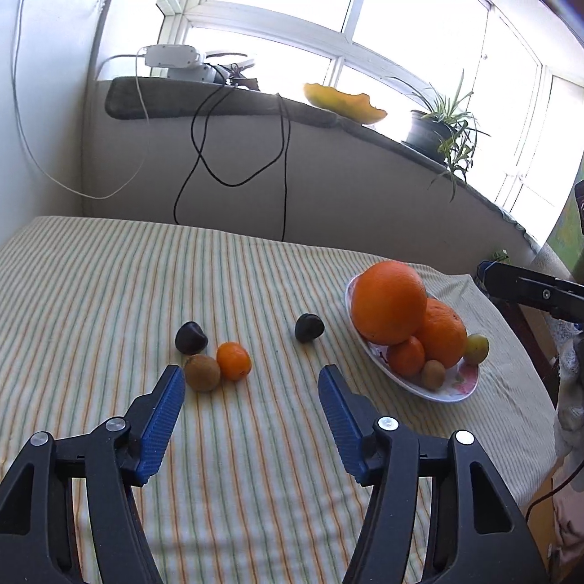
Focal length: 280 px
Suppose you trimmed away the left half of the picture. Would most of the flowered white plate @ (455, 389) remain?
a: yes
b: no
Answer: a
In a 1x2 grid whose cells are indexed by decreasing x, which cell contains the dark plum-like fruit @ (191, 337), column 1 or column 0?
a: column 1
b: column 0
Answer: a
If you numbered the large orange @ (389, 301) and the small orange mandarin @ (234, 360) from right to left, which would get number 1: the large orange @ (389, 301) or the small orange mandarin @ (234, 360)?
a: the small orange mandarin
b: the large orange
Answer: b
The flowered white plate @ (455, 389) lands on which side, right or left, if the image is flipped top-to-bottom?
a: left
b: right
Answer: b
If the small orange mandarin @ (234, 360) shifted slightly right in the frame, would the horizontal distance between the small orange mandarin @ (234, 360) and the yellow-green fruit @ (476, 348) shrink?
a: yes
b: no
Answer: a
